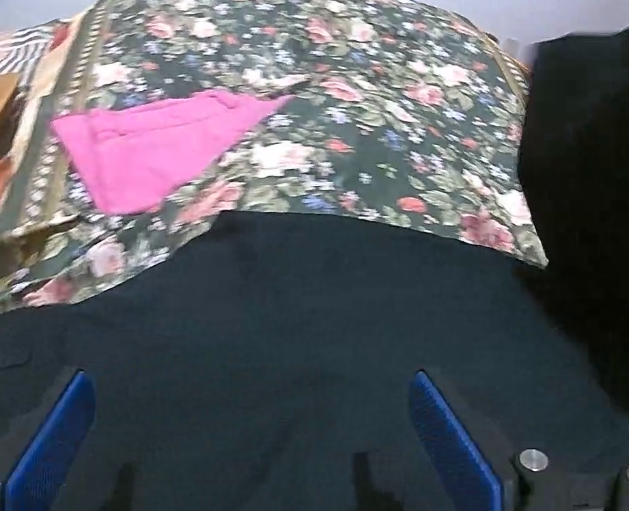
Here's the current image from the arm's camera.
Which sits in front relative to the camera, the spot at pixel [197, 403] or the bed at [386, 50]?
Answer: The spot at pixel [197, 403].
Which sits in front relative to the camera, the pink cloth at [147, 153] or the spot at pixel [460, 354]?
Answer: The spot at pixel [460, 354].
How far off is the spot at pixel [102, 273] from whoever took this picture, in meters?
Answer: Roughly 0.321 meters.
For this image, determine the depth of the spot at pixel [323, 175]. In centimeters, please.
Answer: Roughly 36.5 centimeters.
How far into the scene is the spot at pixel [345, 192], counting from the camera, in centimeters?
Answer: Roughly 36.7 centimeters.
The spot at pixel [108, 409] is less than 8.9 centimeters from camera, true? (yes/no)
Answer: No.
